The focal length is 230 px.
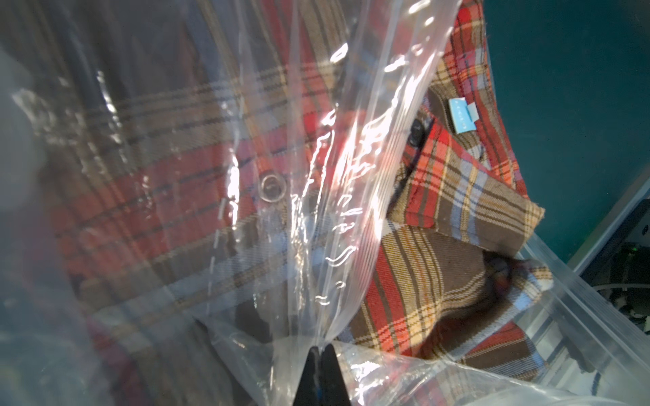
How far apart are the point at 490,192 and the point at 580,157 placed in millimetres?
153

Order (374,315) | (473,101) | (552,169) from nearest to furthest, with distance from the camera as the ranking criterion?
(374,315), (473,101), (552,169)

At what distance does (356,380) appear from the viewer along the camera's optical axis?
12.4cm

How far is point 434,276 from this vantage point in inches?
5.22

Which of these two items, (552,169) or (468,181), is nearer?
(468,181)

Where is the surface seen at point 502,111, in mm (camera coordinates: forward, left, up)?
(171, -136, 67)

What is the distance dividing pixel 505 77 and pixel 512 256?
125 millimetres

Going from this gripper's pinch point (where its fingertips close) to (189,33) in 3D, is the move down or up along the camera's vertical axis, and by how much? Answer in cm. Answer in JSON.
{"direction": "up", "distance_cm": 10.9}

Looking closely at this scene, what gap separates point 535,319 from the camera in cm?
19.6

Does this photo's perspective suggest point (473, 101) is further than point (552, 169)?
No

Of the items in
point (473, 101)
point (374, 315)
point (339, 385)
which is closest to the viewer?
point (339, 385)

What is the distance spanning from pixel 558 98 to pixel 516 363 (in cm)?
20.3

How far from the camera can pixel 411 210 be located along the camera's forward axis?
0.128m

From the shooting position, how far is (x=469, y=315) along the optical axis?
0.143m

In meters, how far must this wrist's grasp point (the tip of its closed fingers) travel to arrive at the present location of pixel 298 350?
0.024

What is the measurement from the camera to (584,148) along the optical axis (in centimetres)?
20.9

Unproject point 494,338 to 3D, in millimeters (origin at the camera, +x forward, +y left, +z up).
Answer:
(148, -112, -81)

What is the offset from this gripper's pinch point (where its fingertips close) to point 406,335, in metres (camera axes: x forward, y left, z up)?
(0.033, -0.047, -0.018)

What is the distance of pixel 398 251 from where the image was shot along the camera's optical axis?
0.425 feet

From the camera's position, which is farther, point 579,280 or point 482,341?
point 579,280

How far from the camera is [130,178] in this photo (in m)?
0.082

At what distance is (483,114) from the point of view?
0.522 feet

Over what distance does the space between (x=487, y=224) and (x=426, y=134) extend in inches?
2.56

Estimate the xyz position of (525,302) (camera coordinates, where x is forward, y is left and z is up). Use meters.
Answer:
(0.138, -0.123, -0.054)

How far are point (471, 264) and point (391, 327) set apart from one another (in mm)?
63

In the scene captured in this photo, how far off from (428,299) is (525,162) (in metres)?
0.142

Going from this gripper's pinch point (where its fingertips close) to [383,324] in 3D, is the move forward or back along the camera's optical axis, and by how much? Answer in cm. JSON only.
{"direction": "forward", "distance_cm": 3.0}
